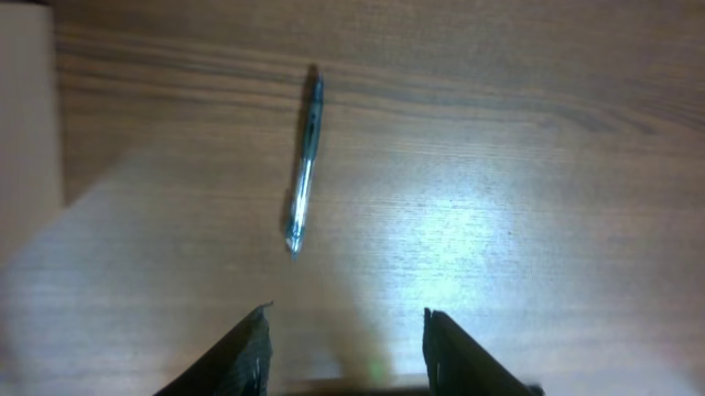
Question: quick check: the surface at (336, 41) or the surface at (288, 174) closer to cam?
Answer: surface at (336, 41)

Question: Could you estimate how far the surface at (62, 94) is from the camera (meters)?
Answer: 0.22

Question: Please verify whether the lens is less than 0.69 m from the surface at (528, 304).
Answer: yes

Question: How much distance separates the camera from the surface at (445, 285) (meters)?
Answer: 0.33

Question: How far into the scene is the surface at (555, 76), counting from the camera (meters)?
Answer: 0.25

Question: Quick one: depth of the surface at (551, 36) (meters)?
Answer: 0.24

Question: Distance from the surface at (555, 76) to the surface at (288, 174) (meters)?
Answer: 0.20

